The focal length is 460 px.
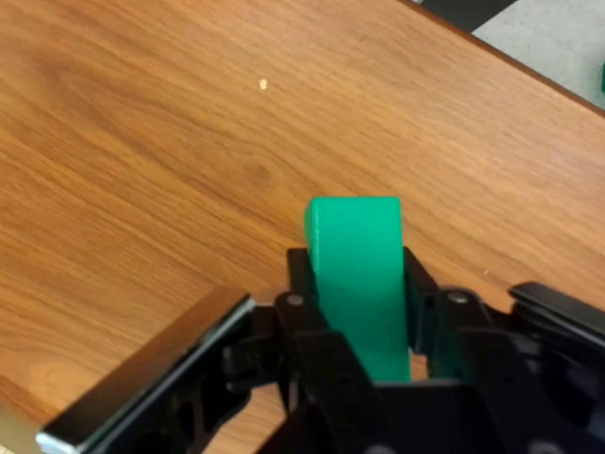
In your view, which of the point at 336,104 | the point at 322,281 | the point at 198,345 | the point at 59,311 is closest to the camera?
the point at 198,345

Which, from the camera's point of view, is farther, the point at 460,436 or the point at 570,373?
the point at 570,373

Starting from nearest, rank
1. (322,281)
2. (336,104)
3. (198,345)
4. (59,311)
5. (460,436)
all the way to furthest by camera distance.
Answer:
(460,436) < (198,345) < (322,281) < (336,104) < (59,311)

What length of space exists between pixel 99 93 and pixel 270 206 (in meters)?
0.122

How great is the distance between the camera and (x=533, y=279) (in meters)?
0.283

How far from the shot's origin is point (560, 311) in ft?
0.400

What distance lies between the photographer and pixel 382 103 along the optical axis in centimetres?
26.7

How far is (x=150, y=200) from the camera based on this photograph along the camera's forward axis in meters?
0.281

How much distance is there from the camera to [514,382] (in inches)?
3.42

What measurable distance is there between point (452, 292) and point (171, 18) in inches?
8.77

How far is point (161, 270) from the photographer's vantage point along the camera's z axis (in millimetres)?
289

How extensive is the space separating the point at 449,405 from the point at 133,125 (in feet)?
0.800

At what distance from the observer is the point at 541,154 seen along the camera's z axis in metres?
0.269

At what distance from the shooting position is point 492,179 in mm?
273

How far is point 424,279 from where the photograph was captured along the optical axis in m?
0.148

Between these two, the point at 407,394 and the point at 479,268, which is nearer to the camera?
the point at 407,394

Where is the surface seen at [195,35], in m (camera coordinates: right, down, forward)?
(-0.062, -0.110, 0.263)

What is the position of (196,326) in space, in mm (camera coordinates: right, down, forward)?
(-26, 24, 112)

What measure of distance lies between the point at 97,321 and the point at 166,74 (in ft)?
0.533

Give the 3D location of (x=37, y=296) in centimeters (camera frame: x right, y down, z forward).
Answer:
(-17.2, 4.5, 29.1)

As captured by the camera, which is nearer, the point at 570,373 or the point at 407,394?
the point at 407,394

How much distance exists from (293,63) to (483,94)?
10.8 centimetres

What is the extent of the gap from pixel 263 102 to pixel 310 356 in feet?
0.661
